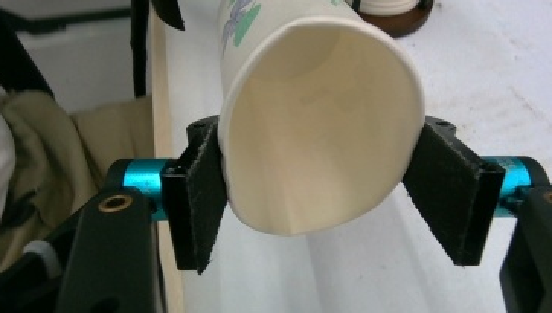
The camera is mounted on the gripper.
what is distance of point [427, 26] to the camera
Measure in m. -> Around 0.294 metres.
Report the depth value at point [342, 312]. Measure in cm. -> The camera is 17.3 centimetres from point [342, 312].
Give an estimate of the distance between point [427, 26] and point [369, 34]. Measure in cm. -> About 26.2 centimetres, straight-line.
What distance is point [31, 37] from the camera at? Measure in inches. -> Approximately 55.7 inches.
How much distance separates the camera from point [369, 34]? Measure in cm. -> About 7.7 centimetres from the camera.
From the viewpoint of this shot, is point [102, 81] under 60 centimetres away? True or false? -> False
